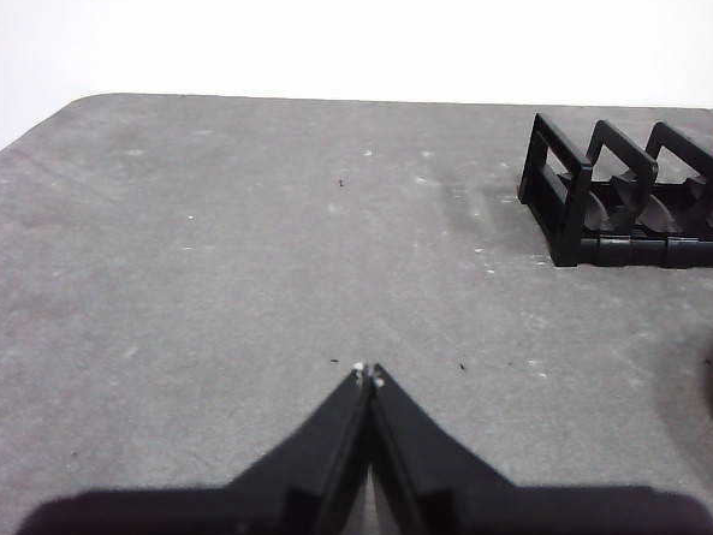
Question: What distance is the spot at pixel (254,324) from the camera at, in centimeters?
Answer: 34

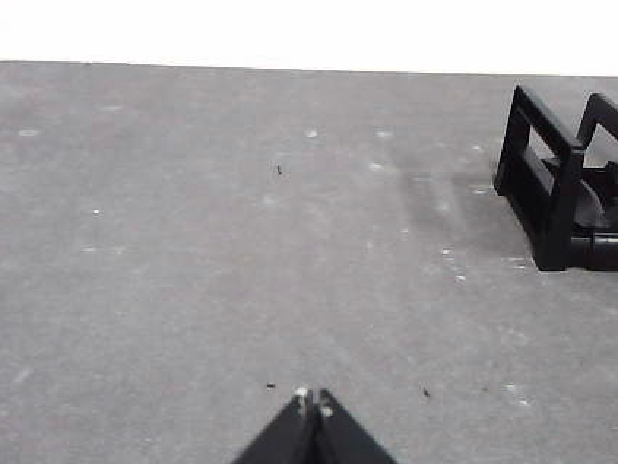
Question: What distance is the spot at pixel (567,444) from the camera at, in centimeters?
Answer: 28

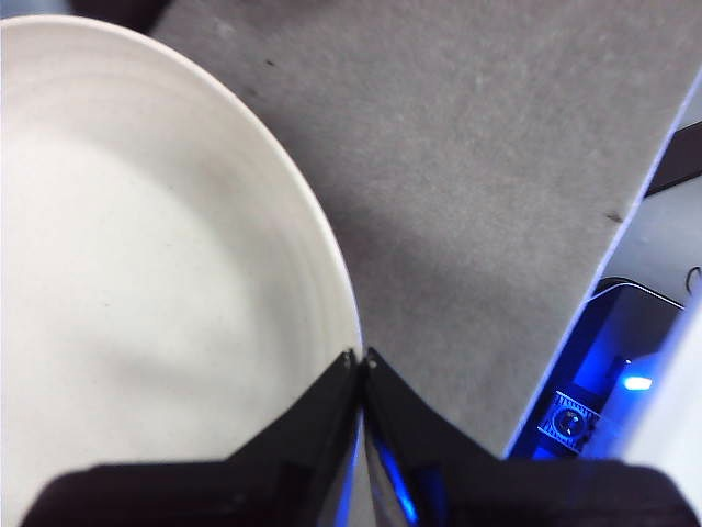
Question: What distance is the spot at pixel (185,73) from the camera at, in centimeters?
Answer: 14

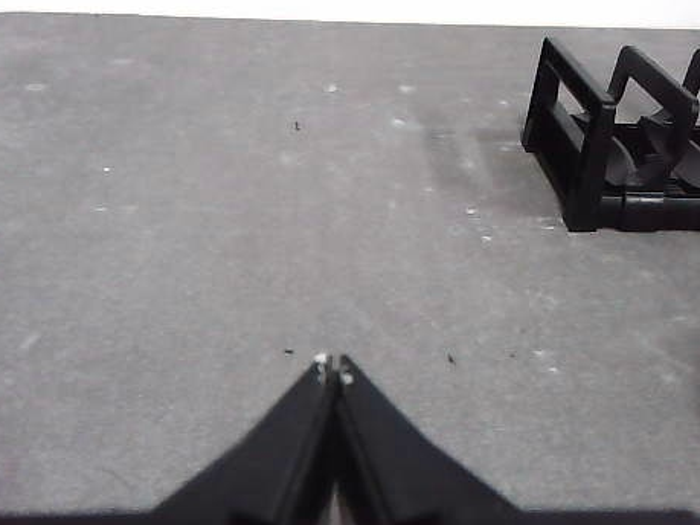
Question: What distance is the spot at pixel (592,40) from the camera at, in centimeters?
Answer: 72

